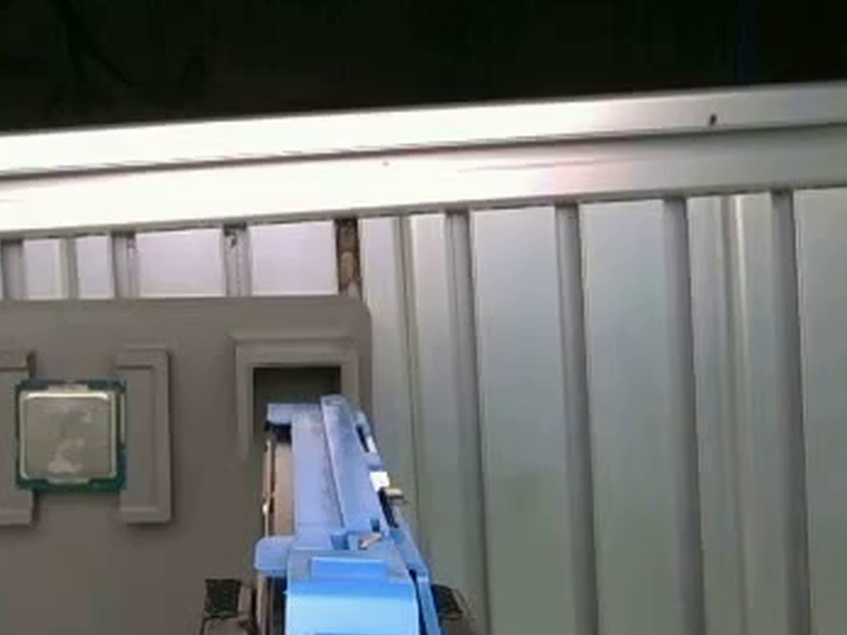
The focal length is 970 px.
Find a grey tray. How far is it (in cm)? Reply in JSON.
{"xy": [198, 349], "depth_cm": 33.7}
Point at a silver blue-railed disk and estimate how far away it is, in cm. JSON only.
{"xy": [332, 507], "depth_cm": 17.0}
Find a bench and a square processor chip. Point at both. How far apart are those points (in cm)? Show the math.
Bench: at (770, 385), depth ≈ 35.1 cm
Square processor chip: at (69, 436), depth ≈ 32.5 cm
Difference in the image plane ≈ 25.1 cm
Depth difference = 35.1 - 32.5 = 2.6 cm
Total distance = sqrt(difference in the image plane^2 + depth difference^2) = sqrt(25.1^2 + 2.6^2) = 25.2 cm
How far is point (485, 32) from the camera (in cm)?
117.5
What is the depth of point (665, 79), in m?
1.18
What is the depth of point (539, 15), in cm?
117.6
